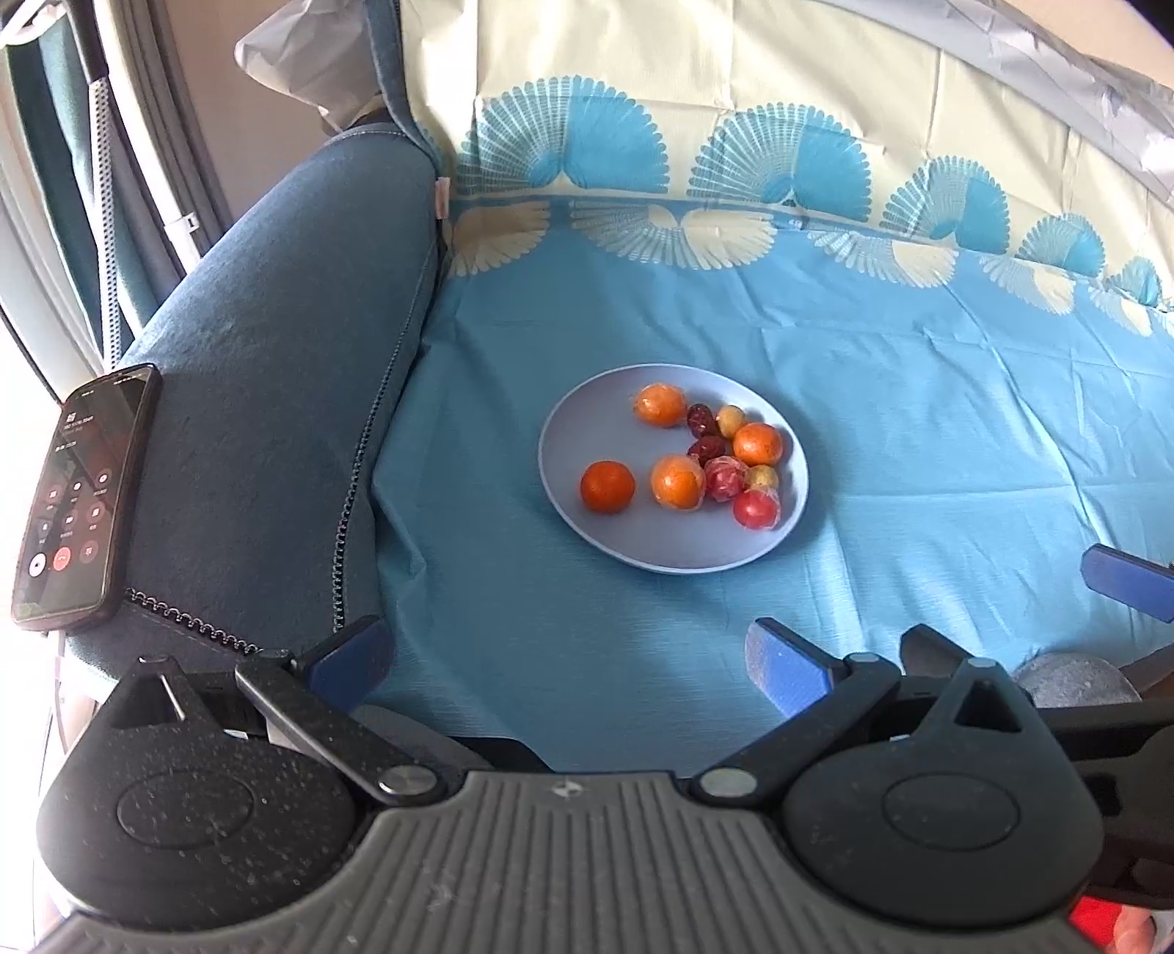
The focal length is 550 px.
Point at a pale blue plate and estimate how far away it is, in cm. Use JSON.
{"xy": [593, 422], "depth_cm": 42.0}
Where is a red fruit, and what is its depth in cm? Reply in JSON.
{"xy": [723, 472], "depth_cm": 36.9}
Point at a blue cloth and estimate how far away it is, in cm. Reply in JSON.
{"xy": [980, 435], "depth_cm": 42.0}
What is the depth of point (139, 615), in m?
0.178
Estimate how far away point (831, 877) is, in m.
0.041
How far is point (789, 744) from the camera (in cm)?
6.8
